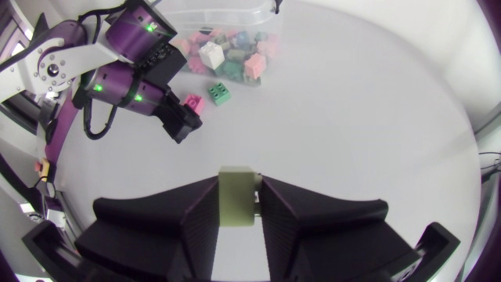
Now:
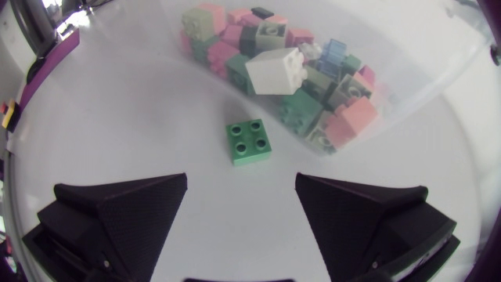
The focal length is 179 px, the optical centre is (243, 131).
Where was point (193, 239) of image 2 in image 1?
[210, 143]
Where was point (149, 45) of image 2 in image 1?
hidden
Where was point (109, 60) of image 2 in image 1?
hidden
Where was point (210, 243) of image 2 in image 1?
[218, 141]
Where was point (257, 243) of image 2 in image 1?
[238, 132]
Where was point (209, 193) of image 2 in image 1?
[210, 121]
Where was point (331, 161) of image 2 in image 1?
[263, 87]
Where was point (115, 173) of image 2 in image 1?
[162, 136]
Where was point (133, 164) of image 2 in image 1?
hidden
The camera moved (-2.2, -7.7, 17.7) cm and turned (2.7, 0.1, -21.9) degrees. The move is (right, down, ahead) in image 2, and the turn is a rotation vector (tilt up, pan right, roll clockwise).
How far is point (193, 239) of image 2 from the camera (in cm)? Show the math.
In image 1: (210, 143)
Lens distortion: too large to triangulate
Depth ≈ 12.2 cm
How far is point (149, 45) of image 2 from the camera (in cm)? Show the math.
In image 1: hidden, so can't triangulate
Depth ≈ 23.7 cm
